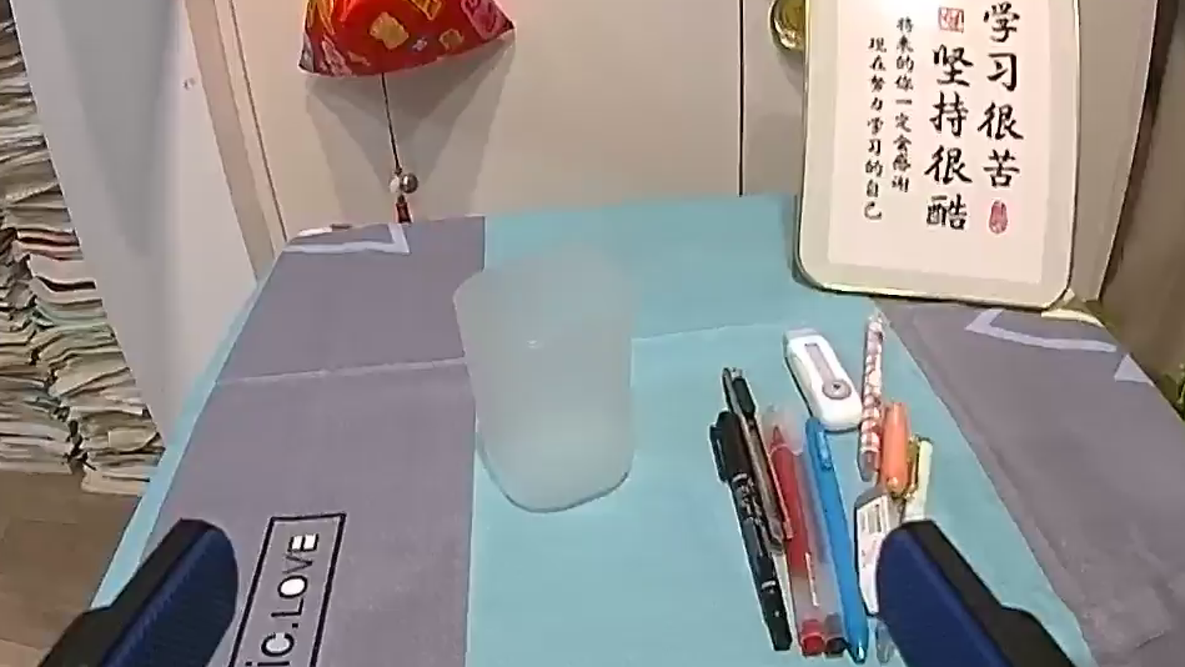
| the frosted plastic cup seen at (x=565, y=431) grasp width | 67 mm |
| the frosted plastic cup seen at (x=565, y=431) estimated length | 116 mm |
